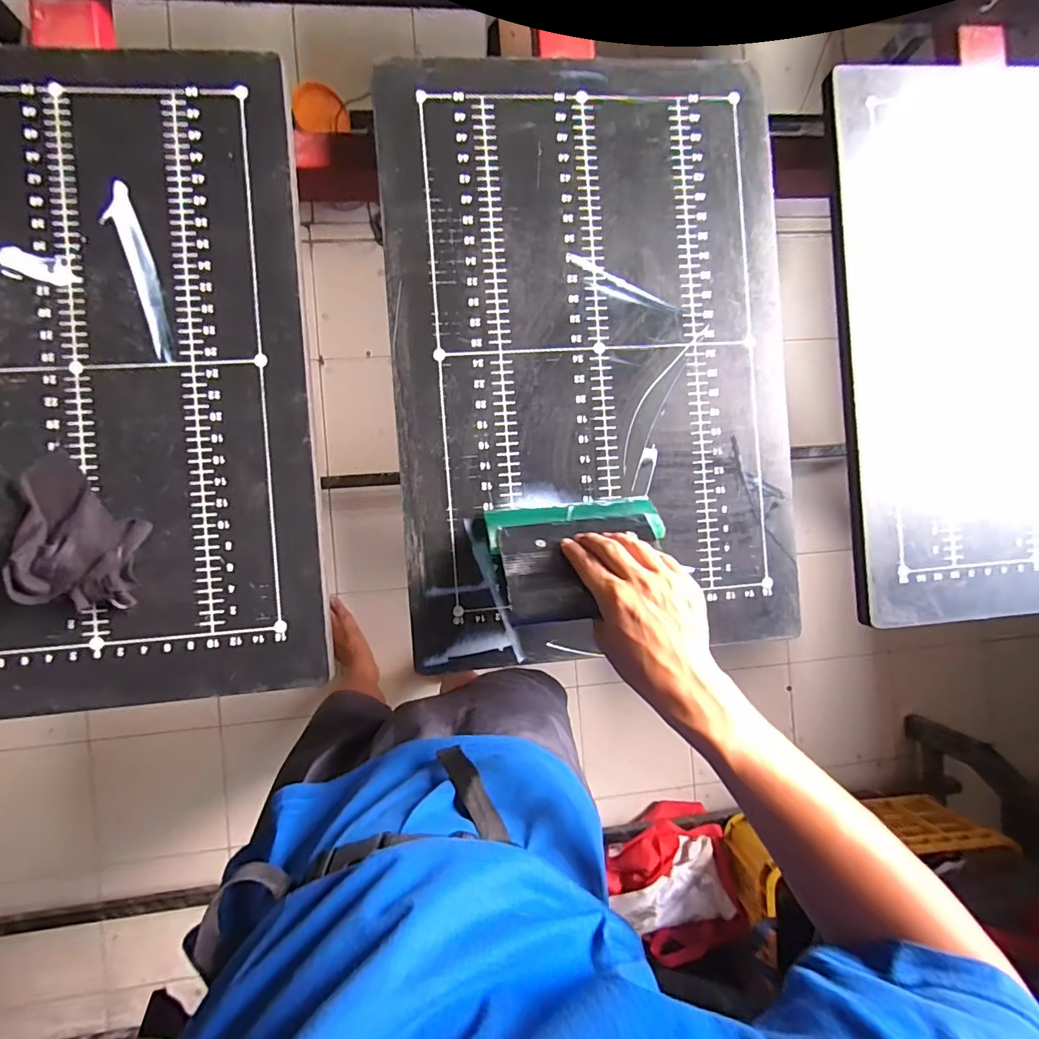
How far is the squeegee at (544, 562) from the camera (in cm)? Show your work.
Edge pixels: (489, 552), (665, 537)
Actual size ~ 15.7 cm
Size in the image = sqrt((665 - 489)**2 + (552 - 537)**2) = 177 px
Focal length ~ 500 px
Distance = focal length * actual size / size in the image = 500 * 15.7 / 177 = 44.4 cm
